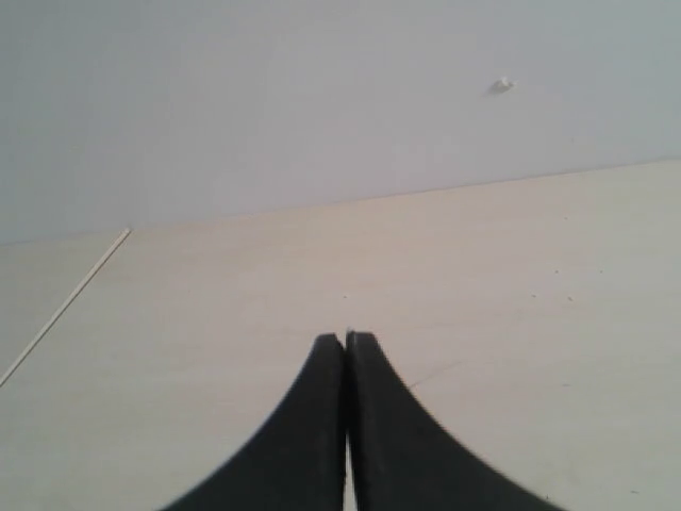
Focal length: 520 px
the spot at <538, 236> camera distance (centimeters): 52.6
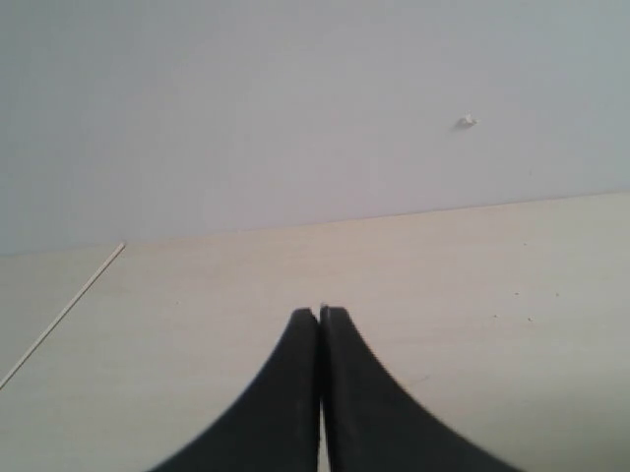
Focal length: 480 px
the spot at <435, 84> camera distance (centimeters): 57.5
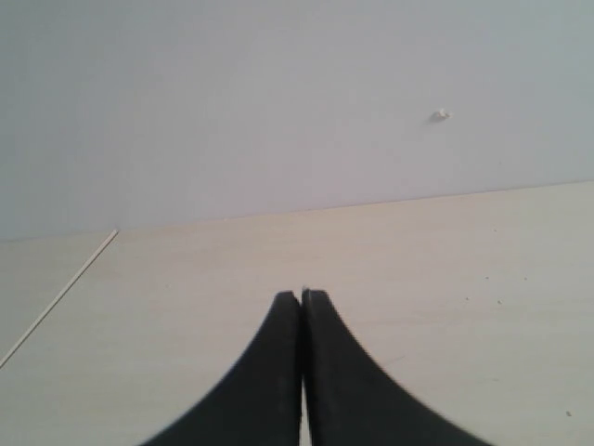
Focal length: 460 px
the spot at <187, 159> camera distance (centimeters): 66.8
